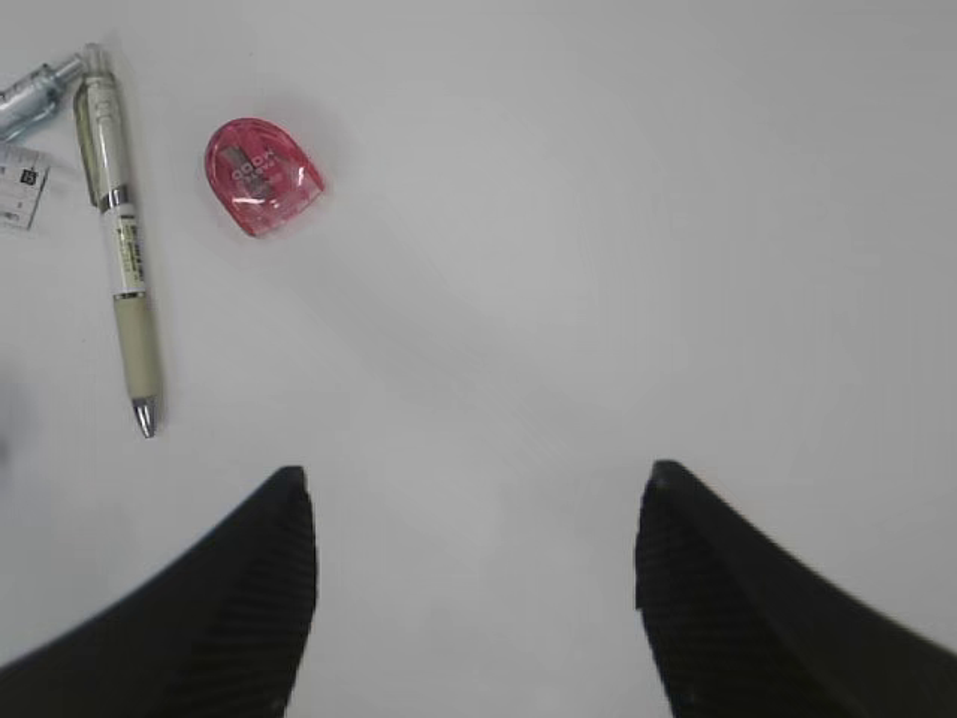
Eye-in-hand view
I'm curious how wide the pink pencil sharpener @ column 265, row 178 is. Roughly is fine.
About 4 cm
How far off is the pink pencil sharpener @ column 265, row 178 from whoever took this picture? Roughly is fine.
About 28 cm
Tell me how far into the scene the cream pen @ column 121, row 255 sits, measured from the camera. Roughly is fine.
About 28 cm
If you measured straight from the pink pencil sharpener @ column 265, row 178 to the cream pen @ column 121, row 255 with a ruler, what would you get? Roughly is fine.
About 6 cm
